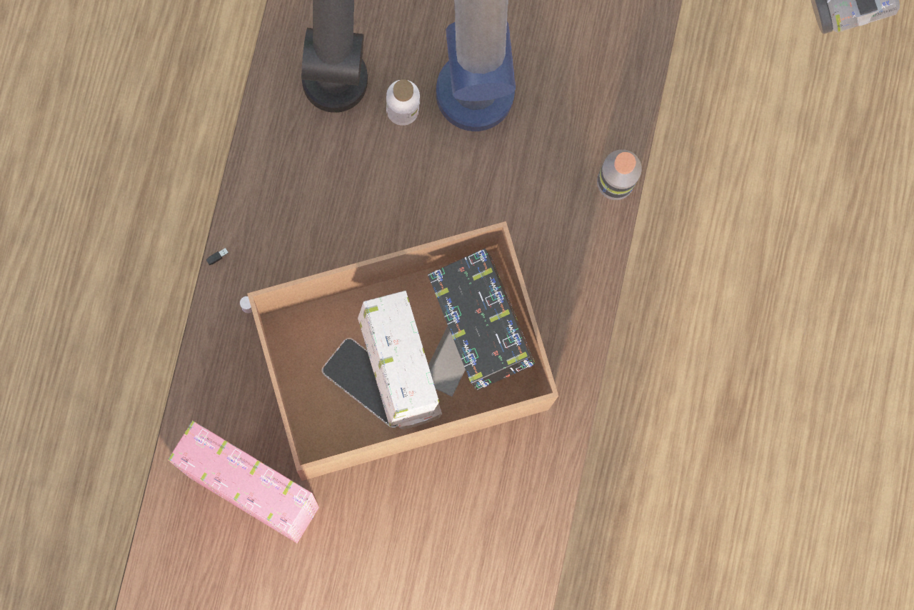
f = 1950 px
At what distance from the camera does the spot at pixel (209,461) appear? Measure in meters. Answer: Approx. 2.58 meters.
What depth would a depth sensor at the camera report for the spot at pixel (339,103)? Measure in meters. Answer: Approx. 2.94 meters.
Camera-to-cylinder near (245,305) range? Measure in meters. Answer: Approx. 2.88 meters.
